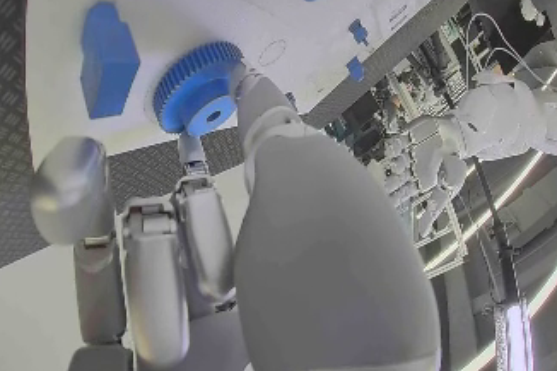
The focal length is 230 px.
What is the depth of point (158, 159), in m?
0.20
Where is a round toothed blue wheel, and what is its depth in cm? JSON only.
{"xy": [193, 96], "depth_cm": 11.8}
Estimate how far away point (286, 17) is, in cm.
12.5
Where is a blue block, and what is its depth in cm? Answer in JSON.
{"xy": [111, 60], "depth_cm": 5.3}
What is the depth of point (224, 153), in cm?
31.1
